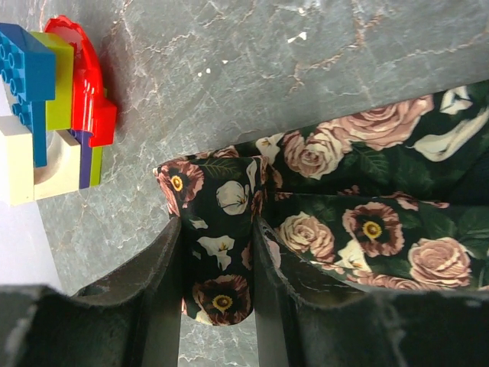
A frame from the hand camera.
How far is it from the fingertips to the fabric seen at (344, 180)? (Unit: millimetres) 58 millimetres
